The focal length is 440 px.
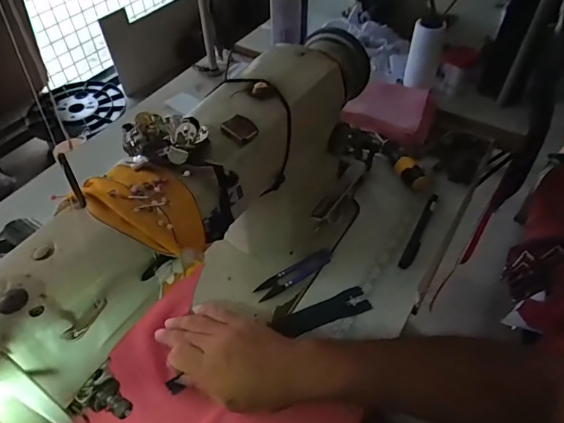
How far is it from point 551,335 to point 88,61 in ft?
6.146

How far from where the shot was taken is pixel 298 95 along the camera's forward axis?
0.474 metres

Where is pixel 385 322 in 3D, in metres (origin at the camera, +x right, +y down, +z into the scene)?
(0.115, 0.124, 0.493)

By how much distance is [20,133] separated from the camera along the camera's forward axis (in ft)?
5.173

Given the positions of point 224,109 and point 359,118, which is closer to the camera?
point 224,109

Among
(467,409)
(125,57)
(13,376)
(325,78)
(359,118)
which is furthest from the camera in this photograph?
(125,57)

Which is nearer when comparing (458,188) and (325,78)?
(325,78)

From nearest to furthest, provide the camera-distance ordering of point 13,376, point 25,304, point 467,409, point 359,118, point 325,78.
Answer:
point 13,376 < point 25,304 < point 467,409 < point 325,78 < point 359,118

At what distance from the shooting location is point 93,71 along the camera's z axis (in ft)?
6.140

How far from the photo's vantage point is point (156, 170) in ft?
1.102

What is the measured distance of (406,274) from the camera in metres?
0.526

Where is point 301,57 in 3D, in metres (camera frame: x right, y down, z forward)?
(0.021, -0.161, 0.463)

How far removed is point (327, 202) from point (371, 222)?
0.080 metres

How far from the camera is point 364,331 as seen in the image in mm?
483

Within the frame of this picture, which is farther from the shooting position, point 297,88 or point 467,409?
point 297,88

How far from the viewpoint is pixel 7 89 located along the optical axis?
1.495 metres

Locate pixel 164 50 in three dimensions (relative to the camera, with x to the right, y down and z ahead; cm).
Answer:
(-54.2, -74.4, 203.6)

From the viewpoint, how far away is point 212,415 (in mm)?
409

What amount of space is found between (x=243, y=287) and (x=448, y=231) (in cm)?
27.3

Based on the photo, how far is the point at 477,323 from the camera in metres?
1.199

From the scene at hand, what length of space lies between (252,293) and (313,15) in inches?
30.87

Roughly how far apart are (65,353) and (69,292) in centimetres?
3.7

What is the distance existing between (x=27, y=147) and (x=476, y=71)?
5.336ft
